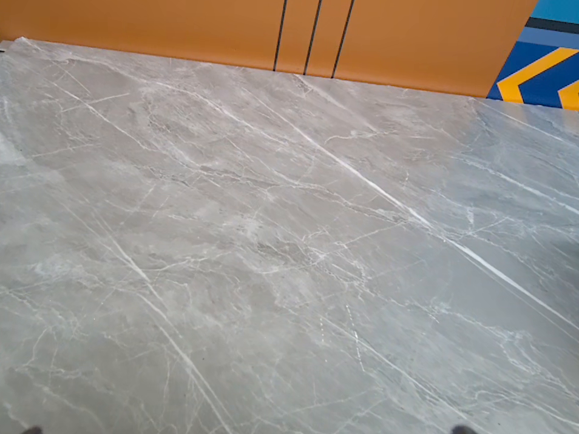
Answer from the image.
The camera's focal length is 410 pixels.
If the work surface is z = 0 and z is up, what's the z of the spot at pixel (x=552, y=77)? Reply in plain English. It's 0.8 in up.
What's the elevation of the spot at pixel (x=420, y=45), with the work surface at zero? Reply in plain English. Its height is 1.4 in.
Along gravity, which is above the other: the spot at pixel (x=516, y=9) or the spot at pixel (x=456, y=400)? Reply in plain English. It's the spot at pixel (x=516, y=9).
